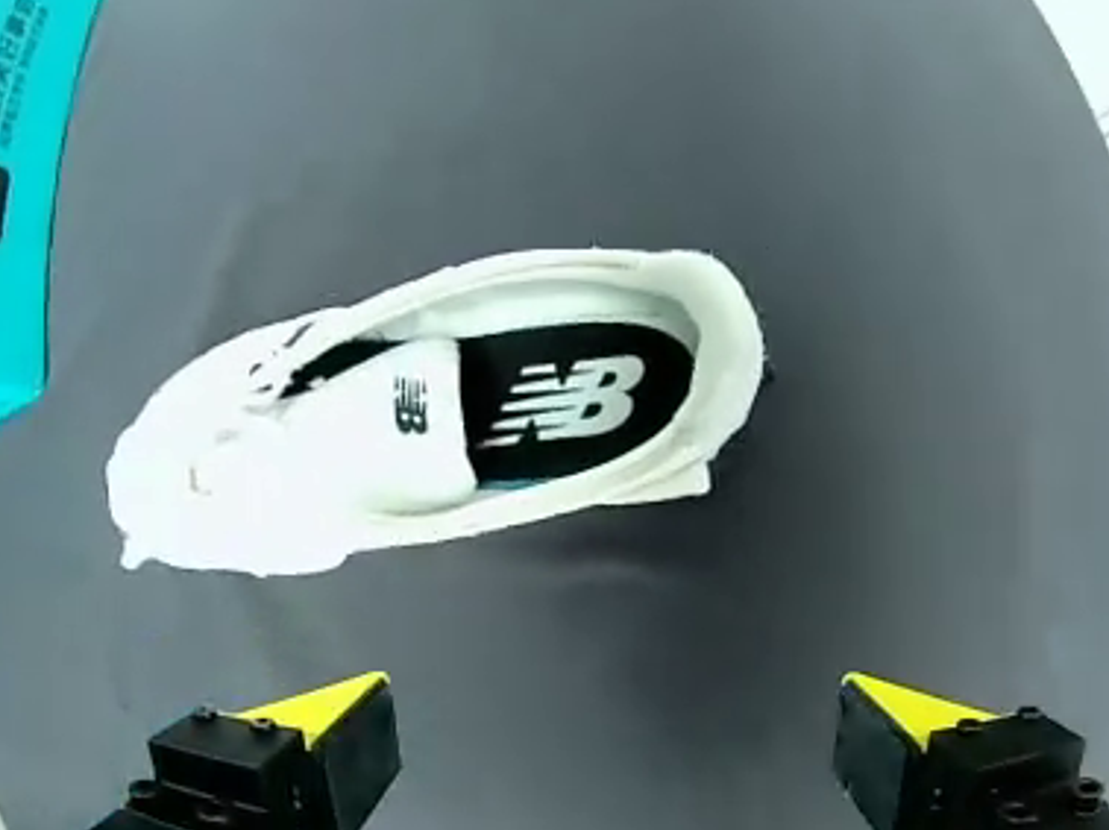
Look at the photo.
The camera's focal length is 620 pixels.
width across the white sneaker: 0.083 metres
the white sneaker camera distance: 0.221 metres
